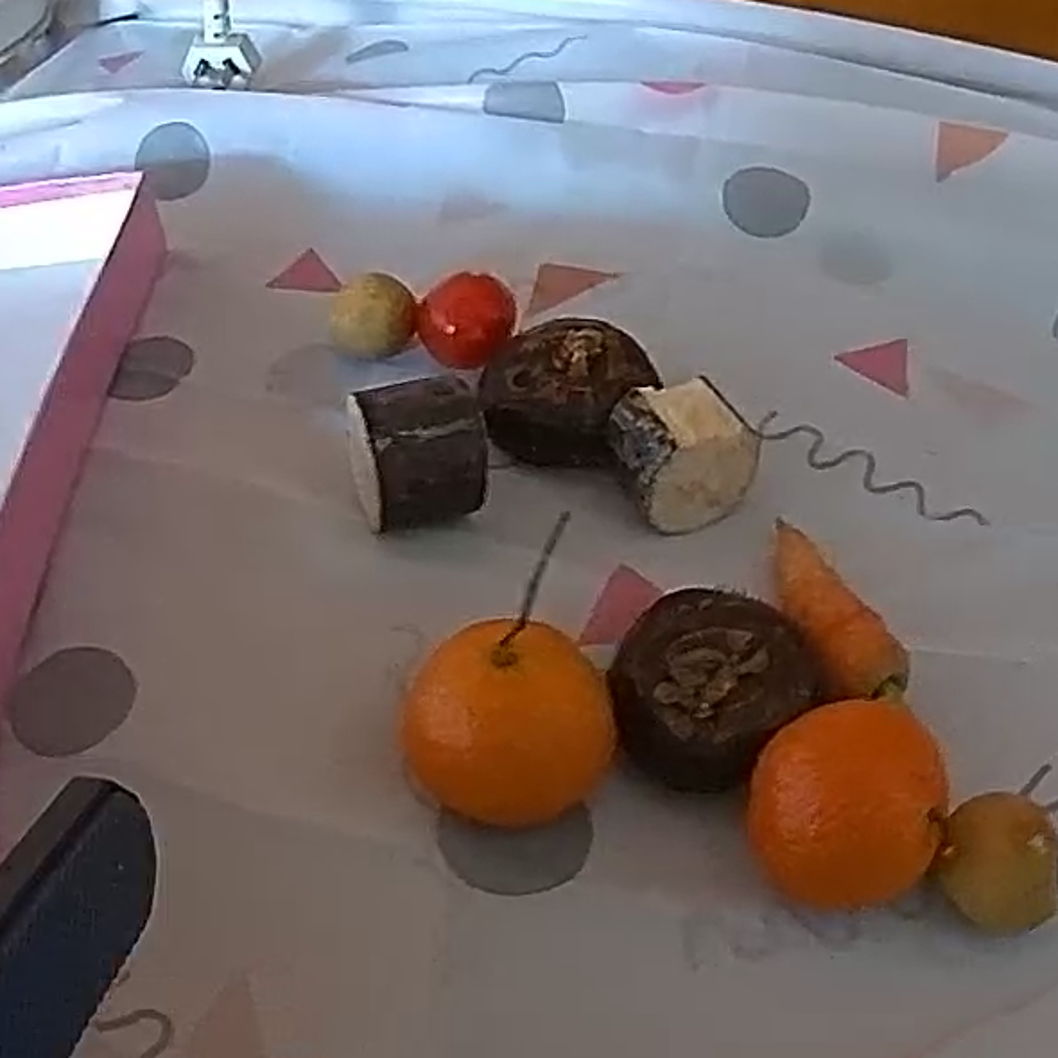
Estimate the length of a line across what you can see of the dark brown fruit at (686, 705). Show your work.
Real size ≈ 4.4 cm
Opposite edges: (631, 764), (777, 610)
Size in the image = sqrt((777 - 631)^2 + (764 - 610)^2) = 212 px
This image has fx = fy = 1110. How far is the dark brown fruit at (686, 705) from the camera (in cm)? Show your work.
Distance = focal length * real size / size in the image = 1110 * 4.4 / 212 = 23.0 cm
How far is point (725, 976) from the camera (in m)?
0.19
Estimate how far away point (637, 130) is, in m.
0.39
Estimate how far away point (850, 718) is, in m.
0.20
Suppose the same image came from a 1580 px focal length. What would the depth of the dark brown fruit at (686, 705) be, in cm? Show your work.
Distance = focal length * real size / size in the image = 1580 * 4.4 / 212 = 32.8 cm
